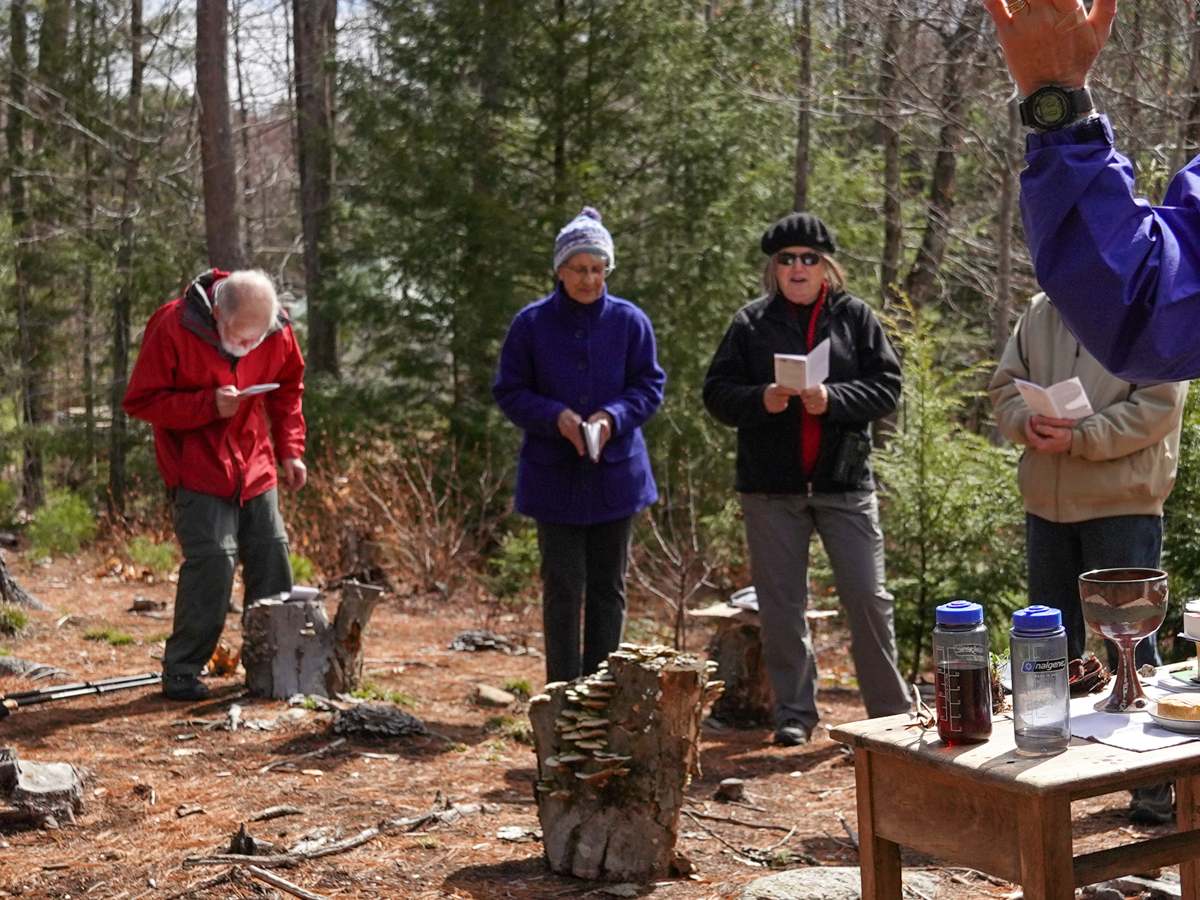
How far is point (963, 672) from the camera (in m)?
3.27
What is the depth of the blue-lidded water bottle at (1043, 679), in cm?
319.7
